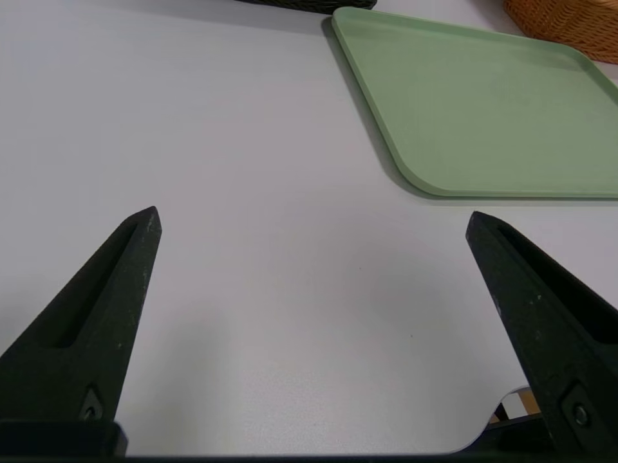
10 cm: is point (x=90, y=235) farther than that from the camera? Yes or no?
Yes.
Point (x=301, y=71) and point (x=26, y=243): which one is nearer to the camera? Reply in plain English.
Out of point (x=301, y=71) and point (x=26, y=243), closest to the camera is point (x=26, y=243).
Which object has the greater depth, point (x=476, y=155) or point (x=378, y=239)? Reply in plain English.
Of the pair point (x=476, y=155) and point (x=378, y=239), the one farther out is point (x=476, y=155).
